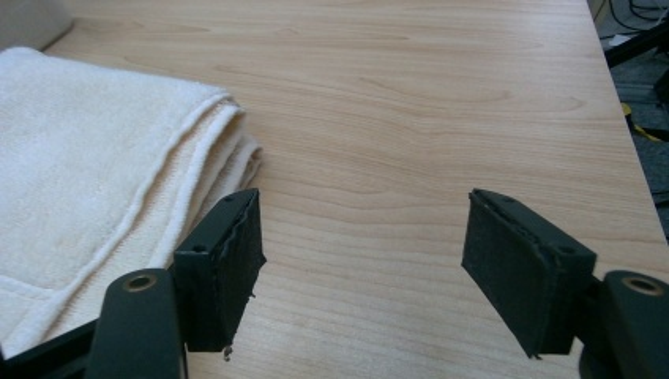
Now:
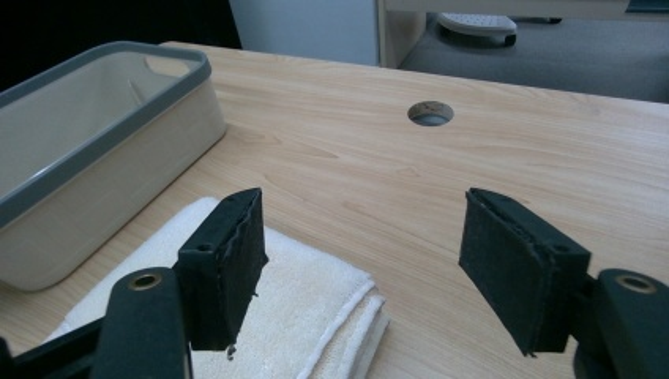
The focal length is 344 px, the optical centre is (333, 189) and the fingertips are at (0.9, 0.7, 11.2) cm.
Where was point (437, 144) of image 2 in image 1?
[317, 5]
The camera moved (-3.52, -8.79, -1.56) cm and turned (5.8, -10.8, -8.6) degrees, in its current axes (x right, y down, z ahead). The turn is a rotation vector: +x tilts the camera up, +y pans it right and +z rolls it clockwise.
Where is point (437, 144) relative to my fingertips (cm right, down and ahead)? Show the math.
Match in image 1: (317, 5)
Lens distortion: small
With the camera's turn undone = (317, 5) rotated by (-5.8, 10.8, 8.6) degrees = (406, 50)
Disparity in y = 50 - 144 = -94 px
Pixels from centre = 50 - 189 = -139 px
Depth = (focal length · move down - pixels from centre · move ahead) / disparity = (344 · (-8.79) - (-139) · (-1.56)) / (-94) = (-3023.76 - 216.84) / (-94) = -3240.6 / (-94) = 34.5 cm
Right of the camera = (x - centre x) · depth / focal length = (437 - 333) · 34.5 / 344 = 10.4 cm
Down from the camera = (y - centre y) · depth / focal length = (144 - 189) · 34.5 / 344 = -4.5 cm
Offset = (right, down, depth) - fingertips = (10.4, -4.5, 34.5) - (0.9, 0.7, 11.2) = (9.5, -5.2, 23.3) cm
Would the fingertips close on that exact spot? no
